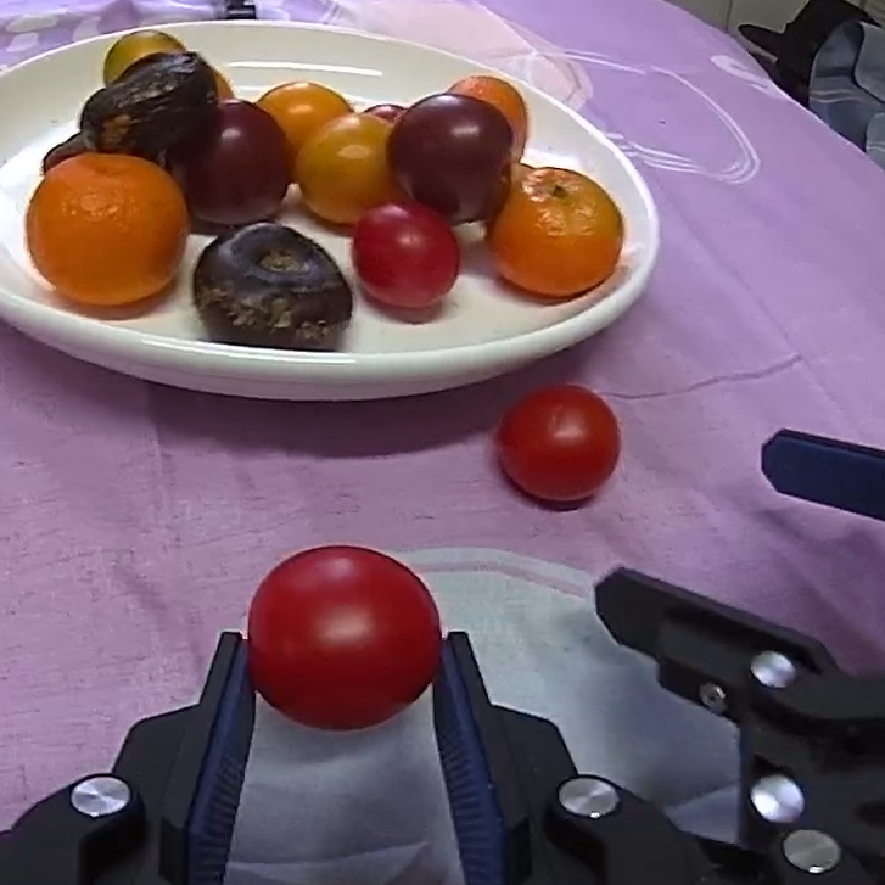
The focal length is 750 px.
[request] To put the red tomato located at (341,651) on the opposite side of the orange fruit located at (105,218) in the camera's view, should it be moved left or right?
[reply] Left.
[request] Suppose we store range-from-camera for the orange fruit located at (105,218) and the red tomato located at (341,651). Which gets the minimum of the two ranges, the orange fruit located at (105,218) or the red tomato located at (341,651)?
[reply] The red tomato.
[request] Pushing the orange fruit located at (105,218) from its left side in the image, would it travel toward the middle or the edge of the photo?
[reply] The middle.
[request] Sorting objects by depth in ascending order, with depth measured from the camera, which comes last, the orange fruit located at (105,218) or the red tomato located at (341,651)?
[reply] The orange fruit.
